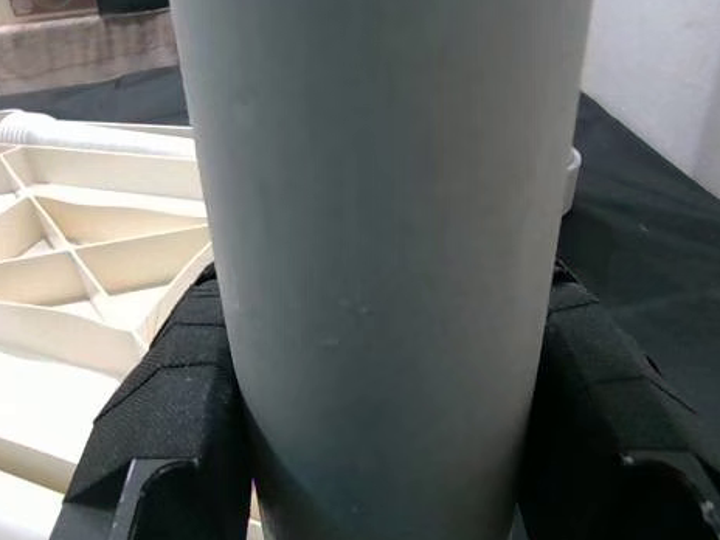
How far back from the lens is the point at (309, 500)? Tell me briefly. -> About 6.9 cm.
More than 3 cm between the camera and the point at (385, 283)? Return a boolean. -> True
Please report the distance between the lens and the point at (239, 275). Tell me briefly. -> Around 5.9 cm.
